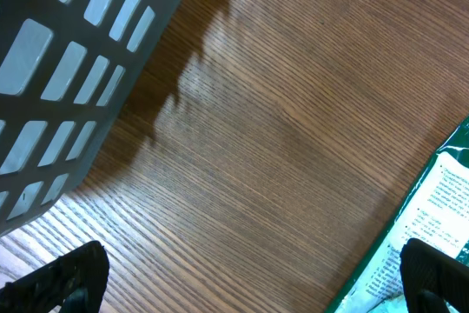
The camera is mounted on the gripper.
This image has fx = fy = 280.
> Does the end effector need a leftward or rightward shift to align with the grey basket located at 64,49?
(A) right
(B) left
B
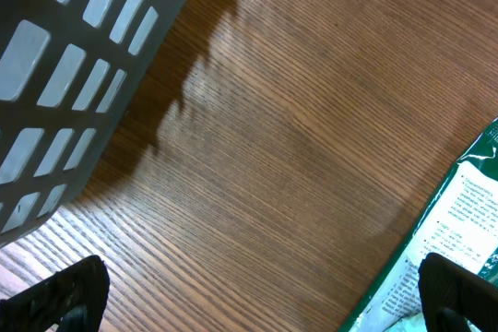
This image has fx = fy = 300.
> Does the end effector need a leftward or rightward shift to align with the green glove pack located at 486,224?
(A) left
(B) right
B
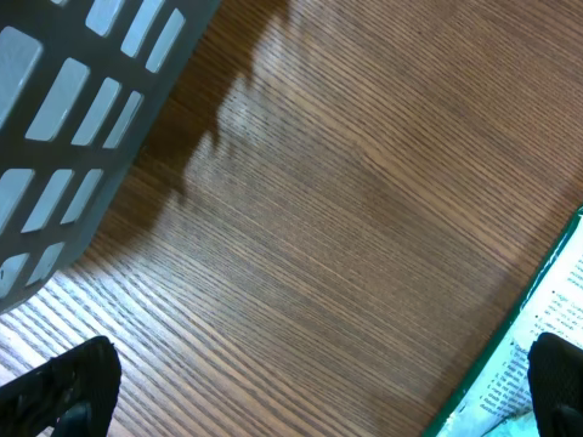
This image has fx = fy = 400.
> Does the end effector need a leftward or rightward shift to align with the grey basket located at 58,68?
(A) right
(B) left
B
